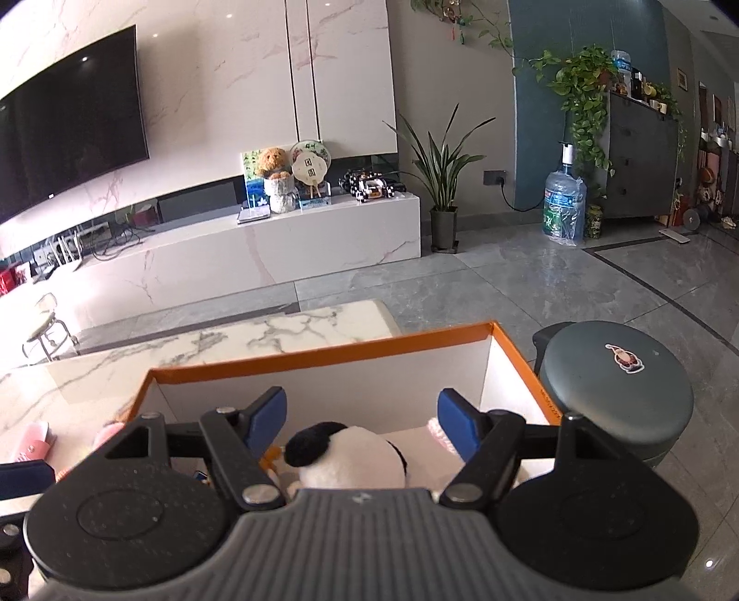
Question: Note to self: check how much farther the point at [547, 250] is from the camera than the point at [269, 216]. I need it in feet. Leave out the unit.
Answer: 0.7

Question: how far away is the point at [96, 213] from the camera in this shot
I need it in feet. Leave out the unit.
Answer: 4.4

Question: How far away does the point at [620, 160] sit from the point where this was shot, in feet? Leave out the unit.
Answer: 5.2

